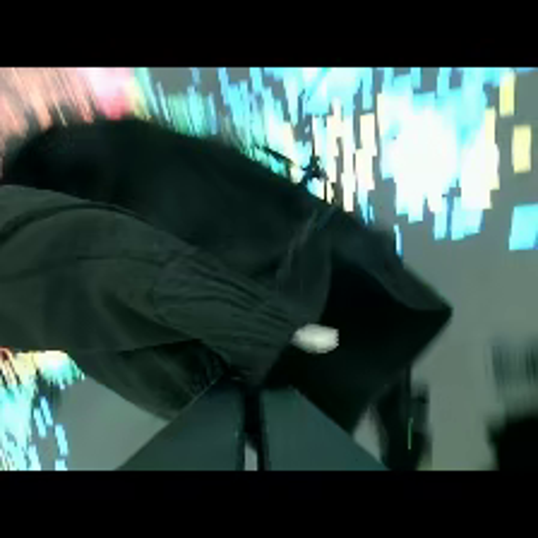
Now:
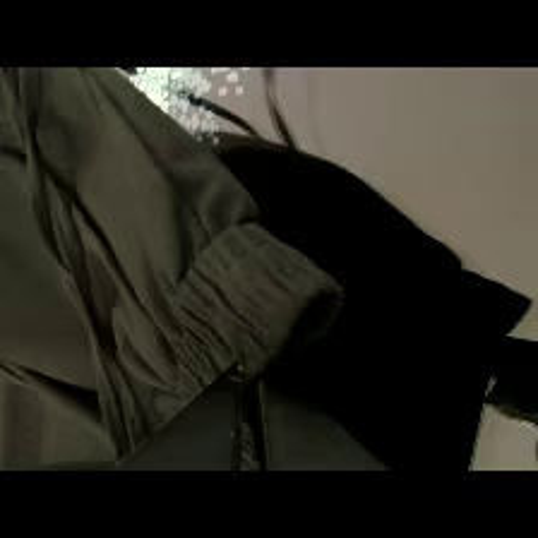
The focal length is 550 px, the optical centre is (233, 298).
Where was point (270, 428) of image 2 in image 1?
on the gripper
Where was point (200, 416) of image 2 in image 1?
on the gripper
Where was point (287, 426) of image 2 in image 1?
on the gripper
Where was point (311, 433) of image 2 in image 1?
on the gripper
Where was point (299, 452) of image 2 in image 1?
on the gripper
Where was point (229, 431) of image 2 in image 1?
on the gripper
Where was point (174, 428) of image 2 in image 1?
on the gripper
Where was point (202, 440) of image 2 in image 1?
on the gripper
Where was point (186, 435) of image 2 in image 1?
on the gripper
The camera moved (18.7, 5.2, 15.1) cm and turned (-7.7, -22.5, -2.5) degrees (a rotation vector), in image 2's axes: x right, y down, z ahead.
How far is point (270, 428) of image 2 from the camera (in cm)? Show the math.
Match in image 1: it moves with the camera, so can't triangulate
Estimated depth: about 13.0 cm
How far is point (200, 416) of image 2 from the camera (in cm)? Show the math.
Match in image 1: it moves with the camera, so can't triangulate
Estimated depth: about 12.3 cm
